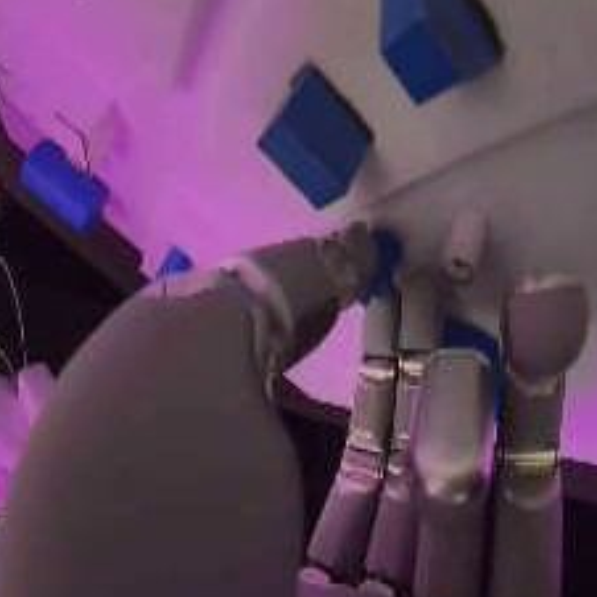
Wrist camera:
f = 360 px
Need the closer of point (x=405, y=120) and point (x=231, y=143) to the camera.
Point (x=405, y=120).

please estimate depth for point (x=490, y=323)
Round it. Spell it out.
Twelve centimetres.

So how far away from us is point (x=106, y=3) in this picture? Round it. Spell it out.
Nine centimetres.

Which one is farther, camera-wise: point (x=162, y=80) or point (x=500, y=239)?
Point (x=162, y=80).

